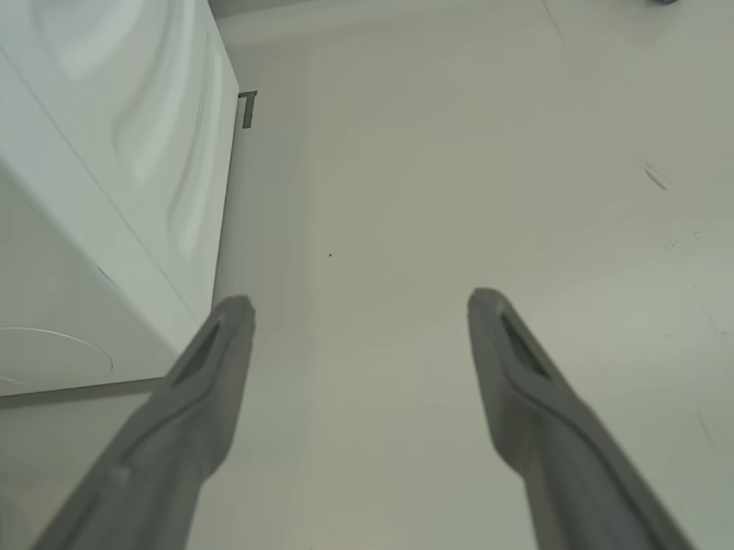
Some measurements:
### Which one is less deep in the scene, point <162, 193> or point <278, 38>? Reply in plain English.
Point <162, 193> is closer to the camera.

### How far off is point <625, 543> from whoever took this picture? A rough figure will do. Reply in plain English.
Somewhere near 7 centimeters.

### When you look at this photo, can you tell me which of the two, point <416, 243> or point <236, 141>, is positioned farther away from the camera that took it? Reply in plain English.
Point <236, 141> is the more distant one.

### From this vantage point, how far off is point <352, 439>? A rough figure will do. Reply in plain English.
The camera is 45 centimeters from point <352, 439>.

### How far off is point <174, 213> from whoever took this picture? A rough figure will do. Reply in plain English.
Estimated at 46 centimeters.

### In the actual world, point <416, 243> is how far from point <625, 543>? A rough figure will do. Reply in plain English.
I get 50 centimeters.

